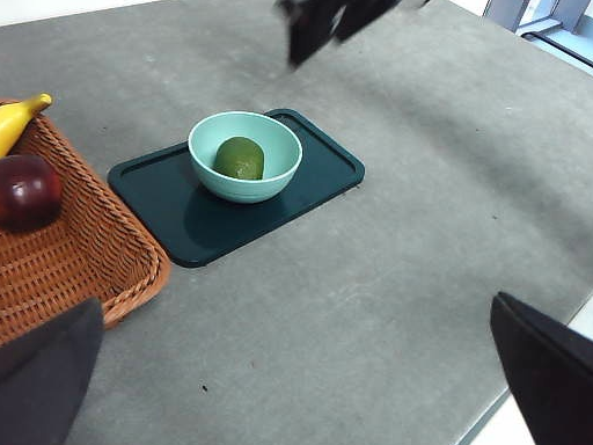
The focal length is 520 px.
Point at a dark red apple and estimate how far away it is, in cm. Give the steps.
Pixel: (21, 185)
Opposite edges: (21, 155), (21, 230)
Span in pixels = 230 − 155 = 75 px
Actual span ≈ 6.5 cm
Distance from the camera = focal length × actual span ÷ span in pixels = 520 × 6.5 ÷ 75 = 45.1 cm
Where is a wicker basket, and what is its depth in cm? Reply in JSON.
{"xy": [99, 253], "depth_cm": 46.8}
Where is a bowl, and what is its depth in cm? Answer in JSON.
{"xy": [276, 139], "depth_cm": 60.3}
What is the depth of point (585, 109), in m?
0.872
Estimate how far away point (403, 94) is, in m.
0.814
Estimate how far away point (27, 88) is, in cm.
66.6
